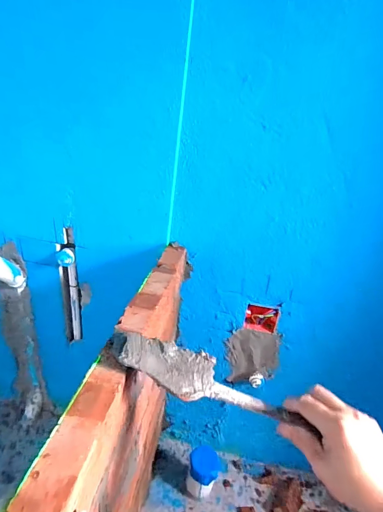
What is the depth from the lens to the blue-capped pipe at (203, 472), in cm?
92.1
